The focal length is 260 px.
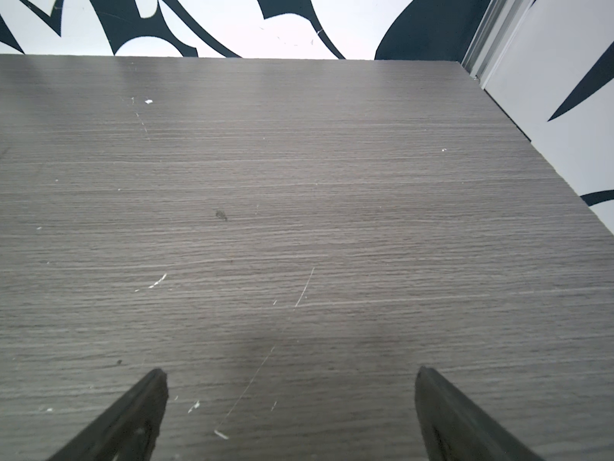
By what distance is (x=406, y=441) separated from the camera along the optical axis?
0.408ft

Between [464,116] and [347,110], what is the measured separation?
140mm

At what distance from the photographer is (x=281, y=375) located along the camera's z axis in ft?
0.45

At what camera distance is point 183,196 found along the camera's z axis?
20.3cm

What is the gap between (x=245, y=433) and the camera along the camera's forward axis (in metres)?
0.12

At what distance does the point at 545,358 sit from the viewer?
0.503 feet

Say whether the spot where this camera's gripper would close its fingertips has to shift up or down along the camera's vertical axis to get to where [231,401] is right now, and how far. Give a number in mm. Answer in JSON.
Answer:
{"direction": "down", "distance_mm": 29}

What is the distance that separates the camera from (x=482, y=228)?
0.685ft

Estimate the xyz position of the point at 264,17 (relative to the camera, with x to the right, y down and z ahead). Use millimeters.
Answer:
(-58, -266, 346)

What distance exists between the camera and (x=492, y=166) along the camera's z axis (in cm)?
25.8

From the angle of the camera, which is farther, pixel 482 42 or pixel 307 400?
pixel 482 42

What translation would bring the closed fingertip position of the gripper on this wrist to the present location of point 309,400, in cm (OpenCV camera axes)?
(0.5, 2.9, 3.6)

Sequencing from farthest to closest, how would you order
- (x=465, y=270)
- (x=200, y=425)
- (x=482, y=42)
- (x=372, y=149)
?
(x=482, y=42), (x=372, y=149), (x=465, y=270), (x=200, y=425)

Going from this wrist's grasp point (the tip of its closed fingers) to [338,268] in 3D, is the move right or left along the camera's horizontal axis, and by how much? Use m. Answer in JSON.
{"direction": "right", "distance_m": 0.024}

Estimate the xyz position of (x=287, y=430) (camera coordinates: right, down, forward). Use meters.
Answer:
(-0.010, 0.090, 0.123)

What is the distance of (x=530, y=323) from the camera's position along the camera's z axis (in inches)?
6.52

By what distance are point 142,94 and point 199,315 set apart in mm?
272

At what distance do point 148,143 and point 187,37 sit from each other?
0.21m

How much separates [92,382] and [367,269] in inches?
6.54

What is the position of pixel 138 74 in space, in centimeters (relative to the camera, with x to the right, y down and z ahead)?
(-21.5, -18.5, 32.1)

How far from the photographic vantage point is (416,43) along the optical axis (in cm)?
38.6

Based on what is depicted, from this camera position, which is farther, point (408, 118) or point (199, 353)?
point (408, 118)

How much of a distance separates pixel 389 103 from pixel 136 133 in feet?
0.92

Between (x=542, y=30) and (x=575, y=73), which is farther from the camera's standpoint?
(x=542, y=30)

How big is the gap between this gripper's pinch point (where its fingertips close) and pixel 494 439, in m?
0.06

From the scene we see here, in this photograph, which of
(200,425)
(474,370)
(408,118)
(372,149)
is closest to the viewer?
(200,425)
